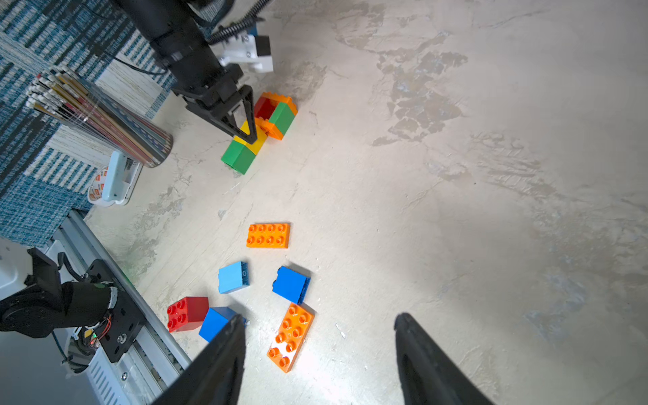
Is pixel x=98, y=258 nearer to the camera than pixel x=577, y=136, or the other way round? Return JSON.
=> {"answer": "pixel x=577, y=136"}
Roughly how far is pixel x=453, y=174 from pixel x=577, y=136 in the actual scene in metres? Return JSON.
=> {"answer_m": 0.126}
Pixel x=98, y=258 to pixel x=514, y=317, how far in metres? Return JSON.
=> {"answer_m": 0.680}
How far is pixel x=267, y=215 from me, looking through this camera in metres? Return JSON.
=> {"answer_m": 0.354}
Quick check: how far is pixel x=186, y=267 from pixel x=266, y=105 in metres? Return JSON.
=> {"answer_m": 0.288}
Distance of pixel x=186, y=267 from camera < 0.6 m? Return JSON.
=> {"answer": true}
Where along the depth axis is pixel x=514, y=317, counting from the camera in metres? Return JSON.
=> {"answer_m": 0.215}
